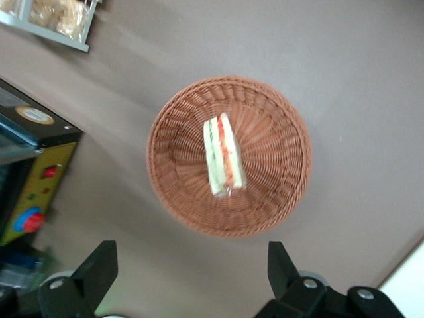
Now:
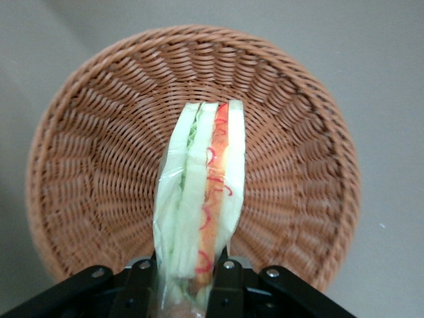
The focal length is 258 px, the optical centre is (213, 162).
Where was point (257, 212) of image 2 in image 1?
[263, 158]
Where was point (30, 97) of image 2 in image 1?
[135, 129]
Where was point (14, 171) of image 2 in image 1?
[138, 167]
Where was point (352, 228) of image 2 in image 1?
[308, 150]
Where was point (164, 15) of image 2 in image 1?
[187, 67]
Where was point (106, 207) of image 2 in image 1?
[187, 173]
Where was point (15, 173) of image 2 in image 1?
[139, 168]
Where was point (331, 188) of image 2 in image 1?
[294, 133]
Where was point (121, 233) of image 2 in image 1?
[197, 184]
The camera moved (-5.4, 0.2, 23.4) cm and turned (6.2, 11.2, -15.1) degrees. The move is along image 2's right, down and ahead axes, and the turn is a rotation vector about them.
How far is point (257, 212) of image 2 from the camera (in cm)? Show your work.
Match in image 1: (263, 158)
Lens distortion: small
Corrected for the turn = (263, 158) rotated by (-6.2, -11.2, 15.1) degrees = (208, 192)
Shift in x = 208 - 257 = -49 px
Pixels from centre = 208 - 213 = -5 px
Depth = (focal length * move right - pixels from centre * move ahead) / shift = (258 * (-5.4) - (-5) * 23.4) / (-49) = (-1393.2 - (-117)) / (-49) = -1276.2 / (-49) = 26.0 cm
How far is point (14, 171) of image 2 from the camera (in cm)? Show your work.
Match in image 1: (138, 167)
Lens distortion: small
Corrected for the turn = (138, 167) rotated by (-6.2, -11.2, 15.1) degrees = (77, 168)
Shift in x = 77 - 14 = 63 px
Pixels from centre = 77 - 213 = -136 px
Depth = (focal length * move right - pixels from centre * move ahead) / shift = (258 * (-5.4) - (-136) * 23.4) / 63 = (-1393.2 - (-3182.4)) / 63 = 1789.2 / 63 = 28.4 cm
